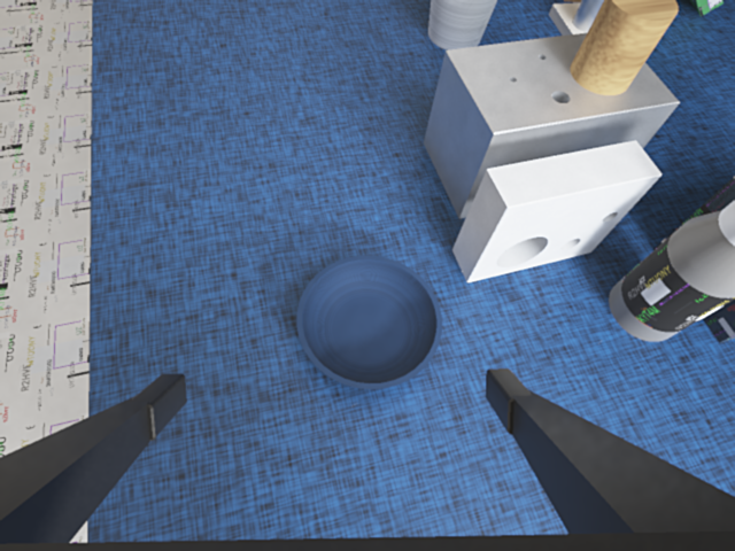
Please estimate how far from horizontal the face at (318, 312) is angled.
roughly 43°
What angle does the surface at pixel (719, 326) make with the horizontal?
roughly 90°
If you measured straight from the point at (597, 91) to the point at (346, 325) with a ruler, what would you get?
roughly 20 cm
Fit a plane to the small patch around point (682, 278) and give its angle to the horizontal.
roughly 89°
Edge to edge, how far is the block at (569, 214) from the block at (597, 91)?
roughly 2 cm
